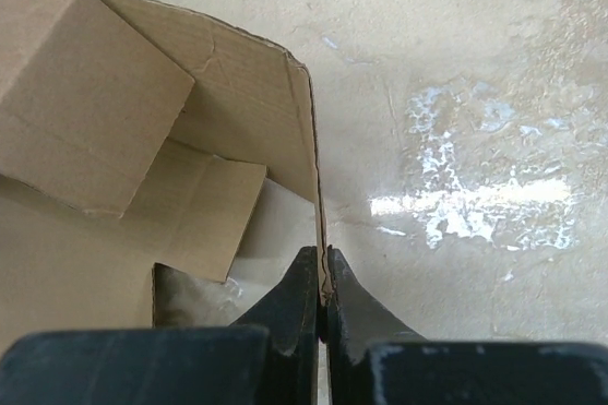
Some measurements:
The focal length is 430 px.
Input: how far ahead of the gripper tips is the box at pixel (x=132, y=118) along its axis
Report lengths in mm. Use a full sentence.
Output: The remaining forward travel before the fingers are even with the box at pixel (x=132, y=118) is 19mm.
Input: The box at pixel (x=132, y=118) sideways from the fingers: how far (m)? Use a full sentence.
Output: To line the gripper up with the box at pixel (x=132, y=118), it needs to move 0.056m to the left.
